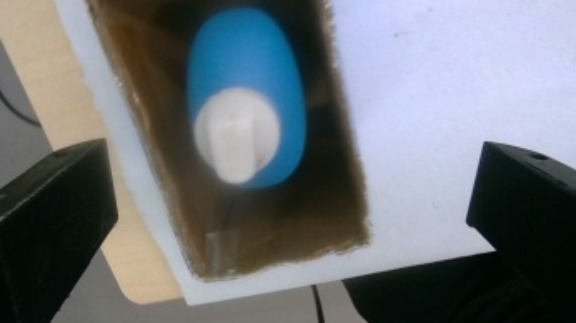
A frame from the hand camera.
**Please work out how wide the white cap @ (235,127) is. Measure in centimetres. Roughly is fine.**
About 3 centimetres

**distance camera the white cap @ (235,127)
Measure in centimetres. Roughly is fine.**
About 13 centimetres

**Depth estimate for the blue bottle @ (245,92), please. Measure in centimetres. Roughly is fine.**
About 13 centimetres

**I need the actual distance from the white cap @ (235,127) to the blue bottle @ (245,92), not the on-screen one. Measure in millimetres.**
About 15 millimetres

